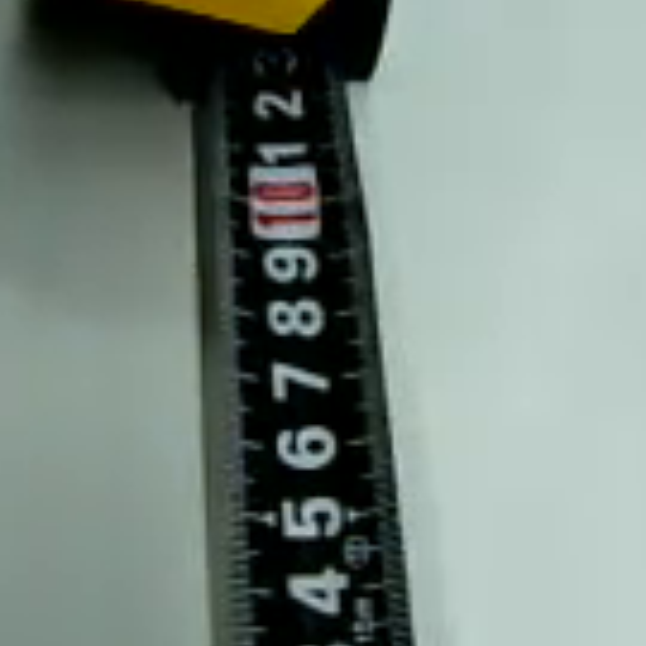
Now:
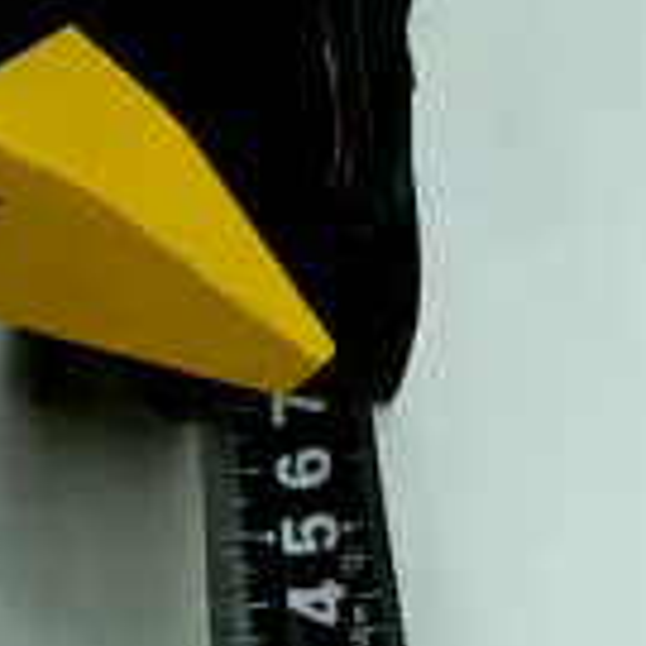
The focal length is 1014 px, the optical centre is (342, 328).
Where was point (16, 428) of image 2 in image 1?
[22, 153]
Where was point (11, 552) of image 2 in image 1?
[16, 258]
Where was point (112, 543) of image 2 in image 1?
[111, 244]
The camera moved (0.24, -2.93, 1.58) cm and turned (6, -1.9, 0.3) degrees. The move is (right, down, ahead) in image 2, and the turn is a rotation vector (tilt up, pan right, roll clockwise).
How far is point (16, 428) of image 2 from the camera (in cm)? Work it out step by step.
Match in image 1: (22, 153)
Lens distortion: too large to triangulate
Depth ~ 16.2 cm
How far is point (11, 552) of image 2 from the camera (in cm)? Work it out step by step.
Match in image 1: (16, 258)
Lens distortion: too large to triangulate
Depth ~ 15.0 cm
